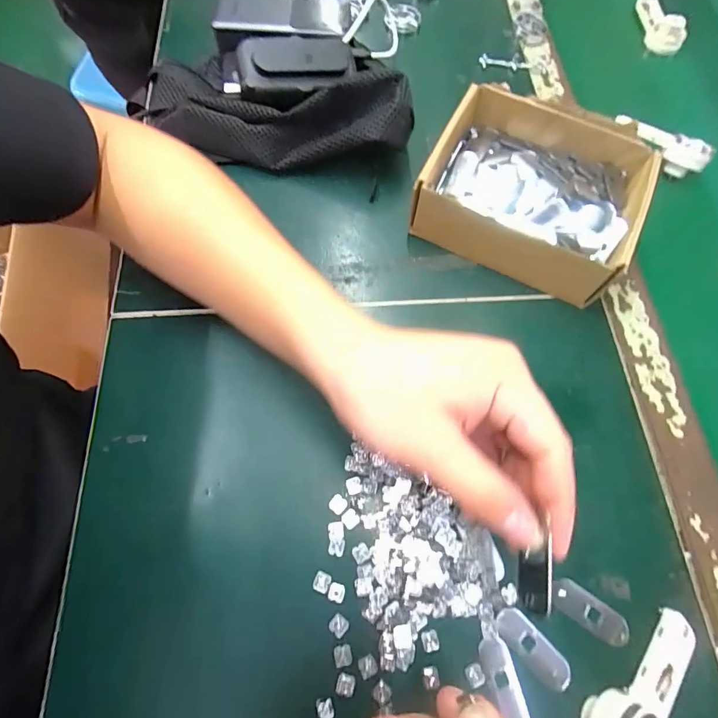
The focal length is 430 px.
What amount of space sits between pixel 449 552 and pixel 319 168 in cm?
33.2

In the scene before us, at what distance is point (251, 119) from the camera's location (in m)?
0.380

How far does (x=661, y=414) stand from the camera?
0.323 m

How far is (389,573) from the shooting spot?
276 mm

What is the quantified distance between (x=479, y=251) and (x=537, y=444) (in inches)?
7.96

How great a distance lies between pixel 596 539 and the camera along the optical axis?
11.40 inches

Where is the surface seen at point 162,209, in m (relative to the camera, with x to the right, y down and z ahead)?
(-0.125, -0.095, 0.274)

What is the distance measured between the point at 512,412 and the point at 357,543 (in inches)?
5.78

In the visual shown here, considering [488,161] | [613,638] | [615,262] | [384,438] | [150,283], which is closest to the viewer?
[384,438]

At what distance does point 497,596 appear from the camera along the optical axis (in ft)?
0.895

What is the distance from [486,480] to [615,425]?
0.174 metres

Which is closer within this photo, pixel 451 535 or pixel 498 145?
pixel 451 535

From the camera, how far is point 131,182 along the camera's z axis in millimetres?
280

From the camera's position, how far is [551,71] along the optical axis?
0.467m

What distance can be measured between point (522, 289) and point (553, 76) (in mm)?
281

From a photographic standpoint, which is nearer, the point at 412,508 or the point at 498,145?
the point at 412,508

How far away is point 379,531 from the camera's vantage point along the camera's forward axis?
0.287 m

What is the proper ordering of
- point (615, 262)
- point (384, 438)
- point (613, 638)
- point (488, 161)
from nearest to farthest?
point (384, 438) < point (613, 638) < point (615, 262) < point (488, 161)

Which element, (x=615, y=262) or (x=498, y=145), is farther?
(x=498, y=145)

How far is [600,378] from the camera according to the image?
33.5cm

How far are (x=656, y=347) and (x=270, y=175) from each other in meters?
0.362

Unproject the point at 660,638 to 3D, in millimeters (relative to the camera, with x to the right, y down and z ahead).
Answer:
(175, 162, 251)

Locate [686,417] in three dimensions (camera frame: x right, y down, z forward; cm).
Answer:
(24.5, 4.4, 32.2)
